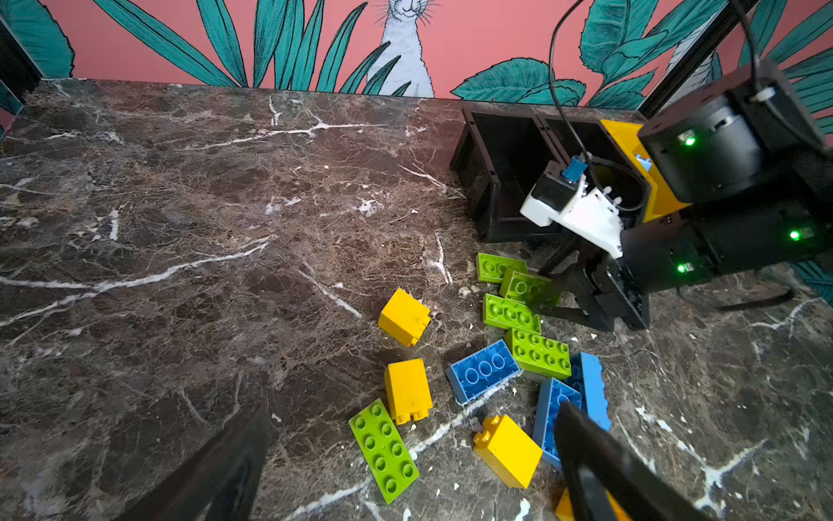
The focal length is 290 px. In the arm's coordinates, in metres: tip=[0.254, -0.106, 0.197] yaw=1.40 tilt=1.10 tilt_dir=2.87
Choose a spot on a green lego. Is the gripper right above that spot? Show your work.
Green lego: pixel (395, 471)
Spot straight below the gripper: (359, 456)
Error right in the image ≈ 0.029 m
Error up in the image ≈ -0.010 m
Image right, in the arm's axes = (cos(yaw), sin(yaw)) = (cos(1.40), sin(1.40)) = (0.170, 0.985)
Image up, in the arm's axes = (-sin(yaw), cos(yaw)) = (-0.985, 0.170)
Move = error right × image right + error up × image up = 0.029 × (0.170, 0.985) + (-0.010) × (-0.985, 0.170) = (0.015, 0.027) m
Target = tip + move = (0.254, -0.106) + (0.015, 0.027) = (0.269, -0.079) m
Length of the move = √(0.015² + 0.027²) = 0.031 m
Lined up (within 0.02 m)? 0.031 ≥ 0.02, so no
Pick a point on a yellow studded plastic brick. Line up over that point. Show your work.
Yellow studded plastic brick: pixel (507, 449)
Spot straight below the gripper: (359, 456)
Error right in the image ≈ 0.118 m
Error up in the image ≈ 0.003 m
Image right, in the arm's axes = (cos(yaw), sin(yaw)) = (cos(1.40), sin(1.40)) = (0.170, 0.985)
Image up, in the arm's axes = (-sin(yaw), cos(yaw)) = (-0.985, 0.170)
Move = error right × image right + error up × image up = 0.118 × (0.170, 0.985) + 0.003 × (-0.985, 0.170) = (0.017, 0.117) m
Target = tip + move = (0.254, -0.106) + (0.017, 0.117) = (0.271, 0.011) m
Length of the move = √(0.017² + 0.117²) = 0.118 m
Lined up before the move (within 0.02 m)? 0.118 ≥ 0.02, so no
